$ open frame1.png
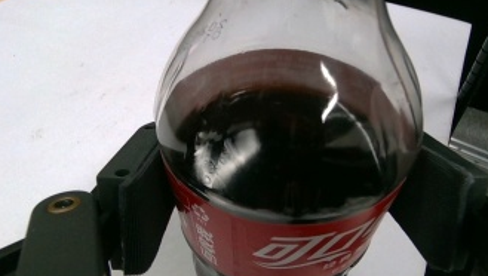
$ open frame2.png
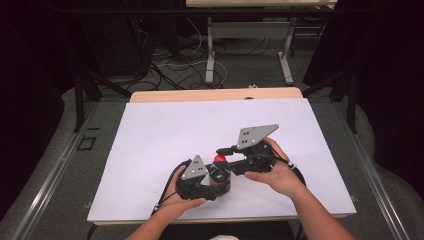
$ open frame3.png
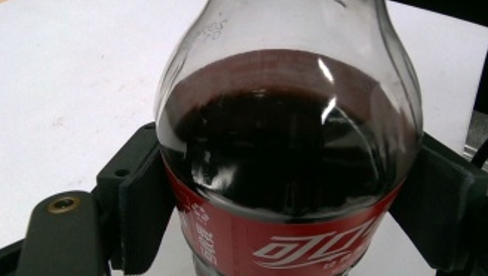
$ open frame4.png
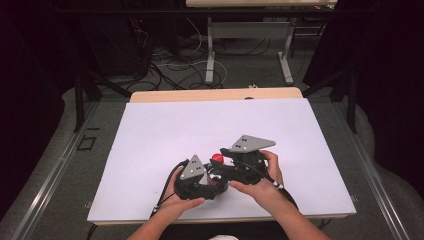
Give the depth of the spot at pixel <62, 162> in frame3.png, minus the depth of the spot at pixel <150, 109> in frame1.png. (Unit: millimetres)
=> -42 millimetres.
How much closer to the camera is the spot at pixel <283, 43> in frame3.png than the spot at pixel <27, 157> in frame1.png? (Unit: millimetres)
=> 162 millimetres.
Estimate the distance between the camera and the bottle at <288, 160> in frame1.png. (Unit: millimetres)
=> 64 millimetres.
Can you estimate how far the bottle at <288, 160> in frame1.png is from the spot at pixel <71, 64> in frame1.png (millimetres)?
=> 303 millimetres.
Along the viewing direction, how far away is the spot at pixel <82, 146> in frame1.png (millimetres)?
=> 237 millimetres.
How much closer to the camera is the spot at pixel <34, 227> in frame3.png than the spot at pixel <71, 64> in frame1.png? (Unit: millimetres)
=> 239 millimetres.
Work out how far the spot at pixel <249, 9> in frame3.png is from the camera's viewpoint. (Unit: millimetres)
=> 65 millimetres.
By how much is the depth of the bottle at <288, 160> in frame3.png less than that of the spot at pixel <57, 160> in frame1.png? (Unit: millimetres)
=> 162 millimetres.
